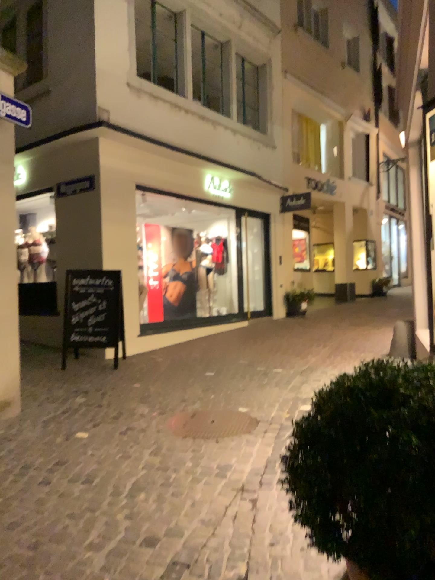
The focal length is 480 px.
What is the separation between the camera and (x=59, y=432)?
3.71 metres

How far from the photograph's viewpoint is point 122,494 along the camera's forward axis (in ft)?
8.96

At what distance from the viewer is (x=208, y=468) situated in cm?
305

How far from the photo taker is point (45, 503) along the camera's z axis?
263 centimetres

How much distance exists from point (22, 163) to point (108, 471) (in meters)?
3.22

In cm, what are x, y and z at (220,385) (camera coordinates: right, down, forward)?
(3, 104, 495)

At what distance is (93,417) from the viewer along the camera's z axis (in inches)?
160

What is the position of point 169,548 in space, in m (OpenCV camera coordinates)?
(-0.21, 1.21, 2.22)

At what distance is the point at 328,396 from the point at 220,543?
4.25 ft

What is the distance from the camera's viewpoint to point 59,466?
3.10 m

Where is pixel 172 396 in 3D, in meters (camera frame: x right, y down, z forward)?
(-0.42, 1.08, 4.63)

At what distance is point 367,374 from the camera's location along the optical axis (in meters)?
1.32

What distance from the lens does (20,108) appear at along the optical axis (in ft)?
13.3

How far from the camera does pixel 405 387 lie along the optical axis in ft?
3.93
